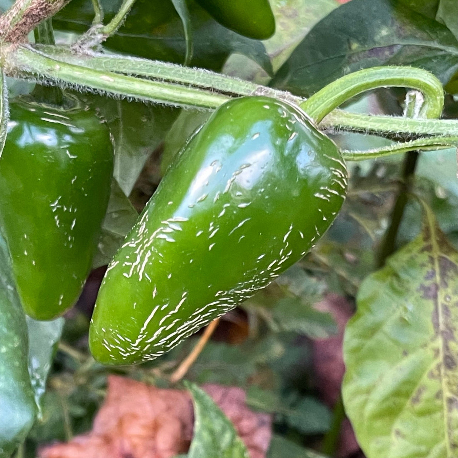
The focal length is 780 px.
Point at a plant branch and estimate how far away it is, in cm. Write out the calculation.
Pixel: (165, 73)
Edge pixels: (35, 47), (302, 99)
Size in the image = sqrt((302 - 35)^2 + (99 - 47)^2) = 272 px
Real size: about 6.0 cm
Distance = focal length * real size / size in the image = 780 * 6.0 / 272 = 17.2 cm
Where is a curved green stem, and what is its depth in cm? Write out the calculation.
Pixel: (377, 81)
Edge pixels: (300, 105), (441, 84)
Size in the image = sqrt((441 - 300)^2 + (105 - 84)^2) = 143 px
Real size: about 3.0 cm
Distance = focal length * real size / size in the image = 780 * 3.0 / 143 = 16.4 cm
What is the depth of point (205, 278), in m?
0.163
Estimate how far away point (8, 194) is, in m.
0.181
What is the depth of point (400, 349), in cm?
24.0
